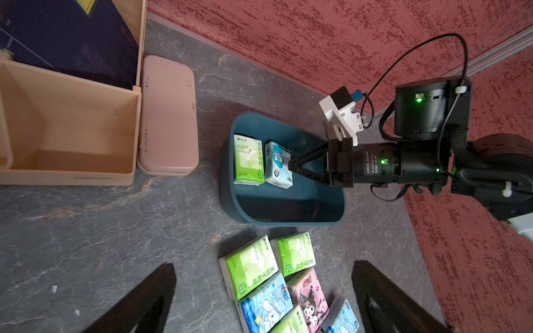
[request] how far till the fingertips are even with the slim pink case at pixel (x=169, y=127)
[reply] 18.1 cm
[request] I want to know the distance between the gripper fingertips and the dark teal storage box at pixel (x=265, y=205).
[reply] 23.5 cm
[request] how much further forward from the jaw tips to the green packet at pixel (x=248, y=266)
[reply] 10.6 cm
[request] State the lateral offset of the slim pink case at pixel (x=169, y=127) with respect to the gripper tips.
[reply] left by 12.6 cm
[request] What is the lateral distance, with direction, from the gripper tips to the green packet at pixel (x=248, y=266)?
[reply] left by 2.1 cm
